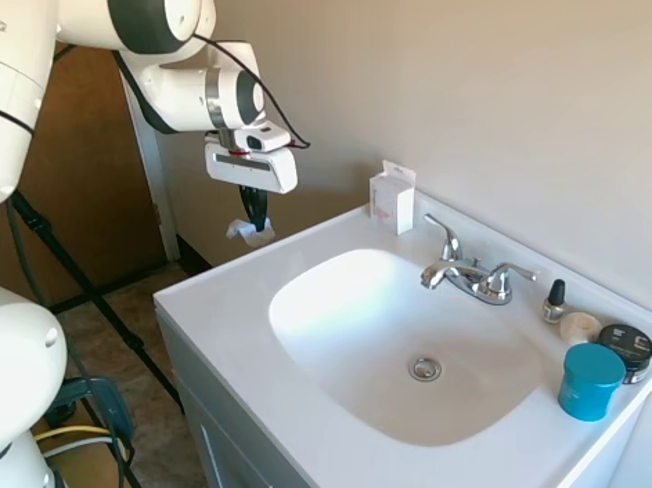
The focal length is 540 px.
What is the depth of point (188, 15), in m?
0.47
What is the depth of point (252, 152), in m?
0.94
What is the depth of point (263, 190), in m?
1.02
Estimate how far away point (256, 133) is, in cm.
93.2
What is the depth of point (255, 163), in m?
0.97
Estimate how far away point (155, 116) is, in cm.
81.9
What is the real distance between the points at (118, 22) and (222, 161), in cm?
58.8
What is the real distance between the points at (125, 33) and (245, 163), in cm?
54.3
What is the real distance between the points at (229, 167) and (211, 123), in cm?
17.7
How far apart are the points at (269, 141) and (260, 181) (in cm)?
8.9
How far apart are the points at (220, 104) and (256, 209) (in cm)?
25.4
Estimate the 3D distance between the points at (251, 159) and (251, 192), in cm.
7.2
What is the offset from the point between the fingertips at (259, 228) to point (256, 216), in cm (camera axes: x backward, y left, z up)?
2.8, -0.2, 2.3
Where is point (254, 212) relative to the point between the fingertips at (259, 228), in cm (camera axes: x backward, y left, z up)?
2.9, 0.3, 3.1
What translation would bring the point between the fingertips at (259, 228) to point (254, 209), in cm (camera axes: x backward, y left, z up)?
3.2, 0.2, 3.6
